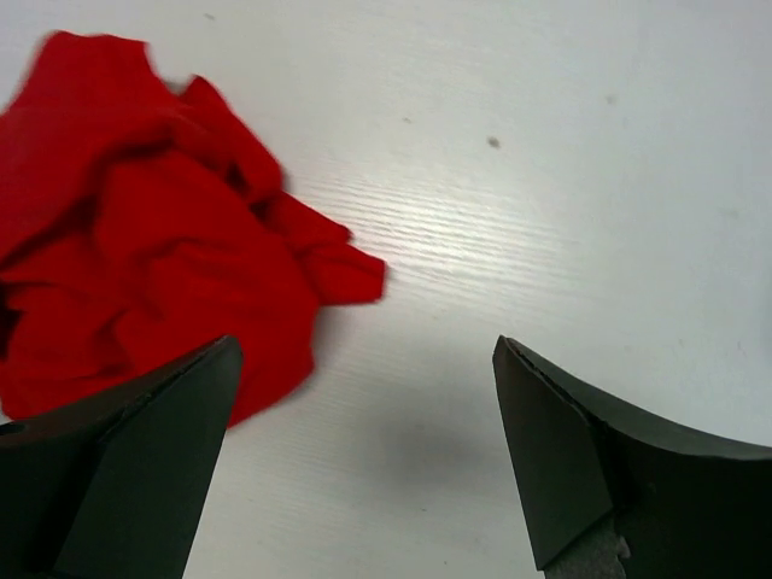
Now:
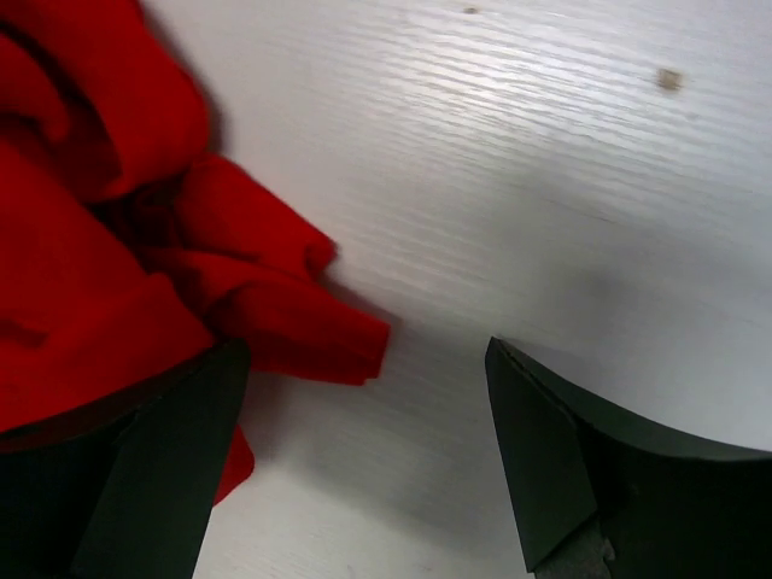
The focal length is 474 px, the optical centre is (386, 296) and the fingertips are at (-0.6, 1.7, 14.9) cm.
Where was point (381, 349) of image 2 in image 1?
[381, 277]
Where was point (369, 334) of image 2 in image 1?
[373, 268]
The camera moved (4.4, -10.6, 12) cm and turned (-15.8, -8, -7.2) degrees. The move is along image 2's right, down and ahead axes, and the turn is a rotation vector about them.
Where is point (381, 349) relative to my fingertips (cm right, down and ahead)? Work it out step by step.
Match in image 1: (381, 277)
Lens distortion: small
Without the rotation = (381, 277) rotated by (15.8, 8, 7.2) degrees = (460, 144)
Shift in y = 144 - 349 = -205 px
Pixels from centre = 144 - 296 = -152 px
Depth = (focal length · move down - pixels from centre · move ahead) / shift = (474 · (-10.6) - (-152) · 12) / (-205) = (-5024.4 - (-1824)) / (-205) = -3200.4 / (-205) = 15.6 cm
Right of the camera = (x - centre x) · depth / focal length = (381 - 386) · 15.6 / 474 = -0.2 cm
Down from the camera = (y - centre y) · depth / focal length = (349 - 296) · 15.6 / 474 = 1.7 cm
From the fingertips = (right, down, depth) - fingertips = (-0.2, 1.7, 15.6) - (-0.6, 1.7, 14.9) = (0.4, 0.0, 0.7) cm
Would closing now pinch that exact spot? yes
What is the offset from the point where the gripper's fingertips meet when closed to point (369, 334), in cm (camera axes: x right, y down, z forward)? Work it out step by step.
Match in image 1: (373, 268)
Lens distortion: small
Without the rotation = (373, 268) rotated by (15.8, 8, 7.2) degrees = (453, 133)
Shift in y = 133 - 334 = -201 px
Pixels from centre = 133 - 296 = -163 px
Depth = (focal length · move down - pixels from centre · move ahead) / shift = (474 · (-10.6) - (-163) · 12) / (-201) = (-5024.4 - (-1956)) / (-201) = -3068.4 / (-201) = 15.3 cm
Right of the camera = (x - centre x) · depth / focal length = (369 - 386) · 15.3 / 474 = -0.5 cm
Down from the camera = (y - centre y) · depth / focal length = (334 - 296) · 15.3 / 474 = 1.2 cm
From the fingertips = (right, down, depth) - fingertips = (-0.5, 1.2, 15.3) - (-0.6, 1.7, 14.9) = (0.1, -0.5, 0.4) cm
Would closing now pinch that exact spot? maybe
